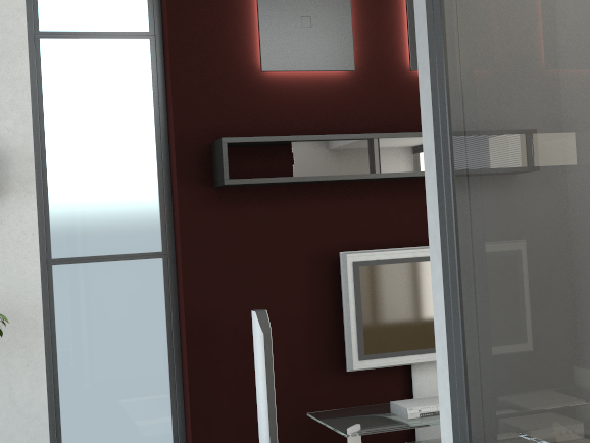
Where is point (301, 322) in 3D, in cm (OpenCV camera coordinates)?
(4, 69, 620)

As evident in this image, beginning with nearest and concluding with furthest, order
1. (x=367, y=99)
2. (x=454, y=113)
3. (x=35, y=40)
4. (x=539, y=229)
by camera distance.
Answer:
(x=539, y=229)
(x=454, y=113)
(x=35, y=40)
(x=367, y=99)

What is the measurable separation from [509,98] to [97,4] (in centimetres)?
499

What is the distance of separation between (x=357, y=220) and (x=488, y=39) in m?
4.79

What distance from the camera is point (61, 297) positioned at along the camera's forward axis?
19.4 ft

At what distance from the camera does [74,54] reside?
598cm

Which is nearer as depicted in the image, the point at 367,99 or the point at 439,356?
the point at 439,356

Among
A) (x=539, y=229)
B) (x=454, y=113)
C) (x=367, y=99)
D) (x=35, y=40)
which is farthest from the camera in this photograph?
(x=367, y=99)

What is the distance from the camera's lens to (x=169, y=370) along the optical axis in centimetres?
613

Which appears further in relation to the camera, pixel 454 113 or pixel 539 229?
pixel 454 113

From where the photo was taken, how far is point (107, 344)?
19.7 ft

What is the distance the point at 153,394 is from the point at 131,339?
40 centimetres

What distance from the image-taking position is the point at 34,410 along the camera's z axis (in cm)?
564

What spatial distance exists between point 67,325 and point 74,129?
129cm

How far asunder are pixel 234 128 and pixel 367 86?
103cm

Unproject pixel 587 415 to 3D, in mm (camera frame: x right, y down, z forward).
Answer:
(437, 290, 1364)

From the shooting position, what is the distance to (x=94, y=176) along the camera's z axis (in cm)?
600

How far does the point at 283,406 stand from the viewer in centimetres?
614

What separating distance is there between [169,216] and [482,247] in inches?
184

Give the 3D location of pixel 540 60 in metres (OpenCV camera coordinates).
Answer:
(0.38, -0.25, 1.43)

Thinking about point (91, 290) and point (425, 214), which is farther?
point (425, 214)

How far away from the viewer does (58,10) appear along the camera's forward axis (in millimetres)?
5957

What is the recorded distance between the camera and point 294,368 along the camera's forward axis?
6.18 m
